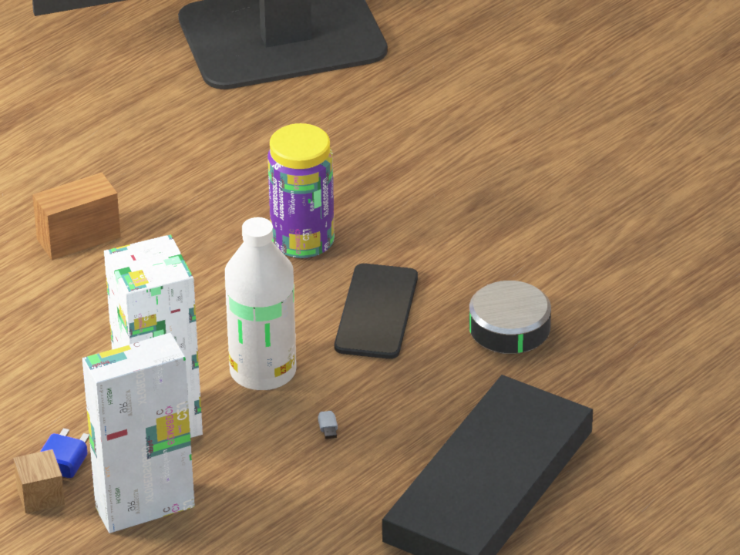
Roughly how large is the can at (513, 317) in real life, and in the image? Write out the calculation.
Physical size ≈ 8.4 cm
Endpoints: (469, 317), (550, 317)
Apparent size = 550 - 469 = 81 px
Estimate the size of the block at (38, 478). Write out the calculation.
Physical size ≈ 5.6 cm
Endpoints: (33, 453), (45, 509)
Apparent size = √((45 - 33)² + (509 - 453)²) = 57 px
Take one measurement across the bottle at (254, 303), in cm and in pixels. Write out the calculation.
Physical size ≈ 6.7 cm
Endpoints: (227, 304), (294, 302)
Apparent size = √((294 - 227)² + (304 - 302)²) = 67 px
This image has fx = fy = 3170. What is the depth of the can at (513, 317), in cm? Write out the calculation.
Depth = focal length · physical size / apparent size = 3170 · 8.4 / 81 = 328.7 cm
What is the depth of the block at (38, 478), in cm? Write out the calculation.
Depth = focal length · physical size / apparent size = 3170 · 5.6 / 57 = 311.4 cm
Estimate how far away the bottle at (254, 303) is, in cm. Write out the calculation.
Depth = focal length · physical size / apparent size = 3170 · 6.7 / 67 = 317.0 cm
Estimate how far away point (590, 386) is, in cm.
324.3
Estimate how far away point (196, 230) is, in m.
3.44
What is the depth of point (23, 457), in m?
3.11
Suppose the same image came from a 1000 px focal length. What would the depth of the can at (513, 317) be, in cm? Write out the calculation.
Depth = focal length · physical size / apparent size = 1000 · 8.4 / 81 = 103.7 cm
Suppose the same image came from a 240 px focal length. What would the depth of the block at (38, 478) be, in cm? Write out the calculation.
Depth = focal length · physical size / apparent size = 240 · 5.6 / 57 = 23.6 cm
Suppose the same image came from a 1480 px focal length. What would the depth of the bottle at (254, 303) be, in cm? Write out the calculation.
Depth = focal length · physical size / apparent size = 1480 · 6.7 / 67 = 148.0 cm
